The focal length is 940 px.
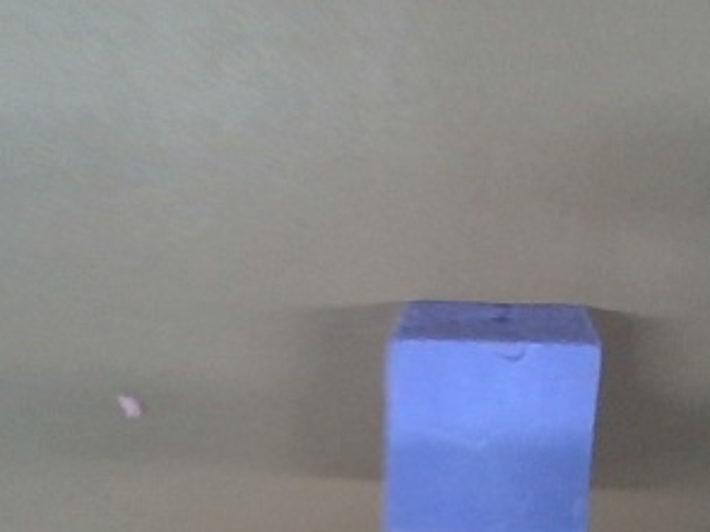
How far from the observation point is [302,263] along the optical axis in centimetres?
31.8

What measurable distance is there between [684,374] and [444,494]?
9.9 cm

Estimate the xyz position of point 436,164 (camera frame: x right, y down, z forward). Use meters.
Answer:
(0.027, -0.032, 0.306)

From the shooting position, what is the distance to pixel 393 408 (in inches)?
10.31

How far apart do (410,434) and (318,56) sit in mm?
125

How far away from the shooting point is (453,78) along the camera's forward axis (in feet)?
0.99

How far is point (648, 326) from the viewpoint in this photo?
0.30 metres

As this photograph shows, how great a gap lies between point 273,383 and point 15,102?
0.412ft

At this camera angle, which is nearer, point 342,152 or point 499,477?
point 499,477

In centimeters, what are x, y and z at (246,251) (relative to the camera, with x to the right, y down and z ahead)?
(-3.6, -0.4, 32.0)

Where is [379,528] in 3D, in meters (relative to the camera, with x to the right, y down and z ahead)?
(0.009, 0.095, 0.331)

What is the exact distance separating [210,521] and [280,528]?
0.085 feet

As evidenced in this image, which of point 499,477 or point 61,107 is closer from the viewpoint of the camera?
point 499,477

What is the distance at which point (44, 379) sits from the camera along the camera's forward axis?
33.9 centimetres

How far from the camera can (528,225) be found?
0.30 meters

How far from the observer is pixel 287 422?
0.33m

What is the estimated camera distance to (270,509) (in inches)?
13.20

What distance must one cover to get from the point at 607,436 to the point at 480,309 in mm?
65

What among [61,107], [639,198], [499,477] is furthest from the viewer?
[61,107]

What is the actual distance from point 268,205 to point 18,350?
0.10 meters

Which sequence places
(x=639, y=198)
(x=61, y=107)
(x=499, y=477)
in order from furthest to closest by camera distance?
1. (x=61, y=107)
2. (x=639, y=198)
3. (x=499, y=477)

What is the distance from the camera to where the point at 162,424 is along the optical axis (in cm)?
33.6

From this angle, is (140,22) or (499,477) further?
(140,22)
